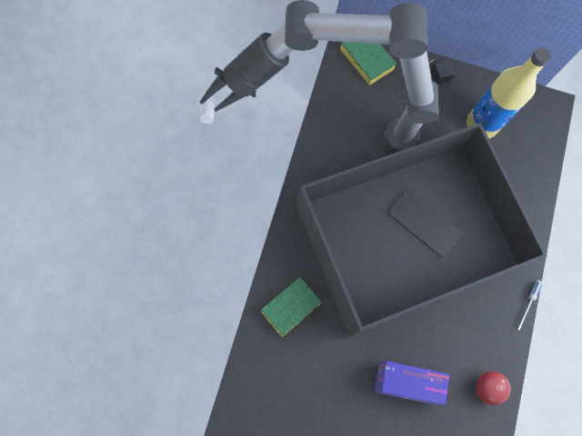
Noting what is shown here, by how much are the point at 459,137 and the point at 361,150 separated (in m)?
0.211

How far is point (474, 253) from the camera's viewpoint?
1357 millimetres

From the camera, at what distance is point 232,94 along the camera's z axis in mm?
1260

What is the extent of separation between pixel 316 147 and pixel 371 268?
0.291 metres

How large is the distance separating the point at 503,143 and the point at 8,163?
1567mm

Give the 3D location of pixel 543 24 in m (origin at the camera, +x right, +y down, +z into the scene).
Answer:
(0.601, -0.460, 1.523)

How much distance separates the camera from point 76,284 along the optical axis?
2.024m

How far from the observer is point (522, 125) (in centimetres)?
145.2

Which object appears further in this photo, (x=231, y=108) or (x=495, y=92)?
(x=231, y=108)

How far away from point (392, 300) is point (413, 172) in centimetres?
28.8

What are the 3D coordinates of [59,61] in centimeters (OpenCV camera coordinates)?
(-80.7, -54.7, 222.9)

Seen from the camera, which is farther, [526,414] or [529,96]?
[526,414]

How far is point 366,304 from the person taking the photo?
4.302 ft

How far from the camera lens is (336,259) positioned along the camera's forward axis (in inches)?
52.46

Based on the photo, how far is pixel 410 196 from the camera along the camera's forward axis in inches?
54.08

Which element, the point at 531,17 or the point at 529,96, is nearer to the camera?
the point at 529,96

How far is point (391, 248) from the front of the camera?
4.421ft
